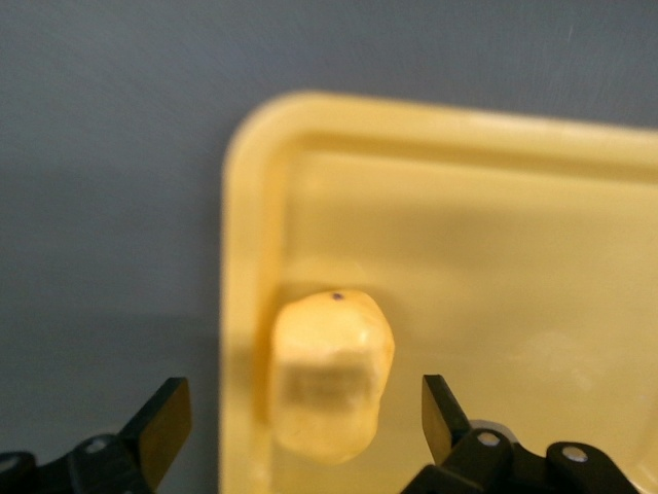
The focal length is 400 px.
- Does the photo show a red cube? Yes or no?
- no
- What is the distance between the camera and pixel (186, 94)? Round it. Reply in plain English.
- Roughly 18 centimeters from the viewpoint.
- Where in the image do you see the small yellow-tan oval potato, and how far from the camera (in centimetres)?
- (332, 369), 18 centimeters
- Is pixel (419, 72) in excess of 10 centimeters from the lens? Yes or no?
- yes
